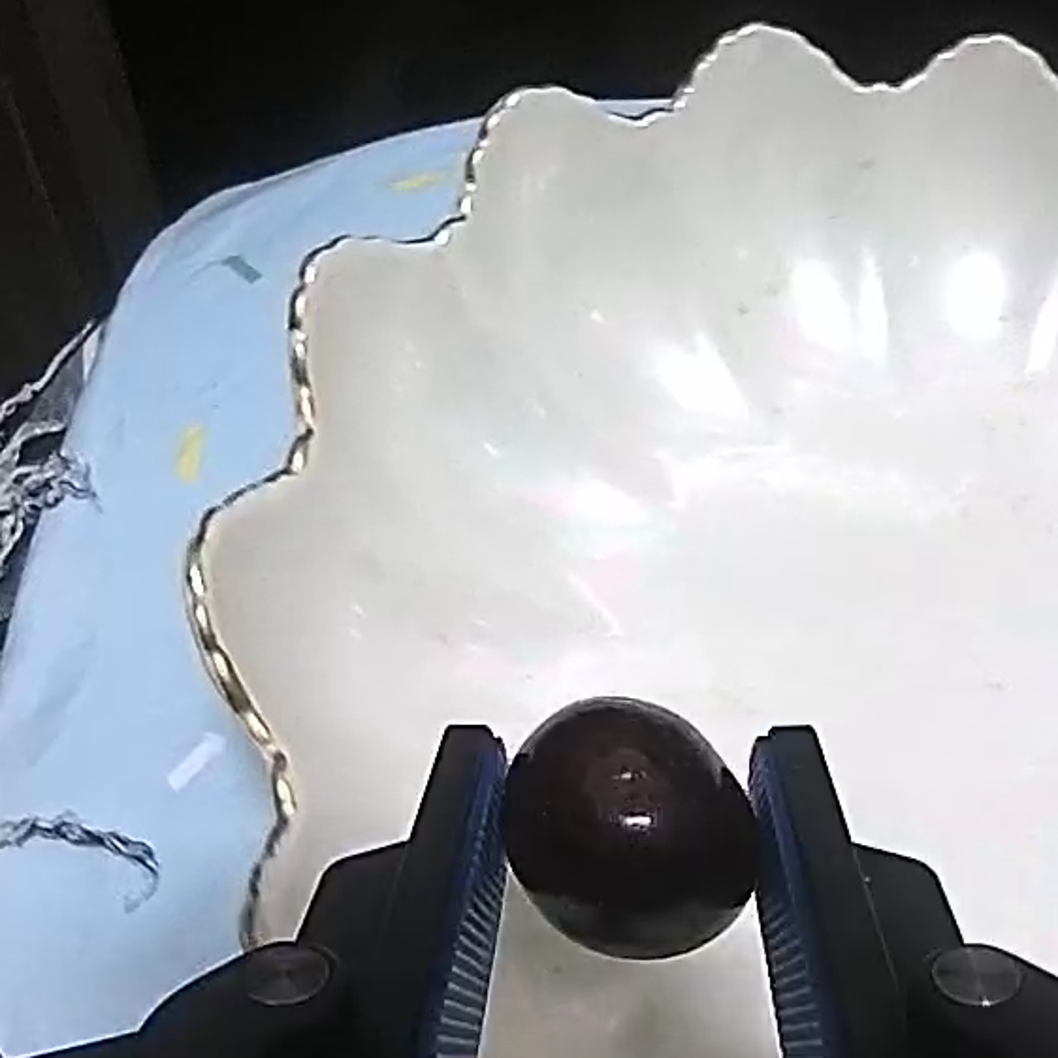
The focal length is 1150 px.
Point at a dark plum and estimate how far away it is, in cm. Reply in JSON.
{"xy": [624, 812], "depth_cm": 10.4}
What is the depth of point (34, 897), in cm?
19.2
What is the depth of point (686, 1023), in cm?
17.8
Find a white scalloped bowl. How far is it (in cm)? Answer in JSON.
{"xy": [938, 420], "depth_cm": 26.6}
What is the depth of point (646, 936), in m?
0.10
